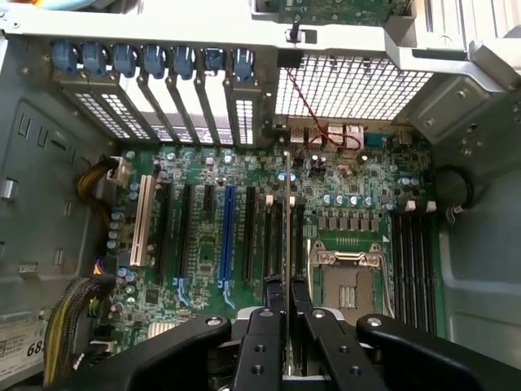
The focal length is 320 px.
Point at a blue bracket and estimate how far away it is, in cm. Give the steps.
Position in the image: (124, 53)
Edge pixels: (113, 61), (135, 61)
Span in pixels = 135 - 113 = 22 px
Actual span: about 1.4 cm
Depth = focal length * actual span / span in pixels = 320 * 1.4 / 22 = 20.4 cm
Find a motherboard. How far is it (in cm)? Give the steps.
Position in the image: (198, 235)
Edge pixels: (107, 249), (435, 232)
Span in pixels = sqrt((435 - 107)^2 + (249 - 232)^2) = 328 px
Actual span: about 31.9 cm
Depth = focal length * actual span / span in pixels = 320 * 31.9 / 328 = 31.1 cm
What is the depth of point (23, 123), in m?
0.202
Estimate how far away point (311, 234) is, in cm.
31.1
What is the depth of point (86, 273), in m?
0.282
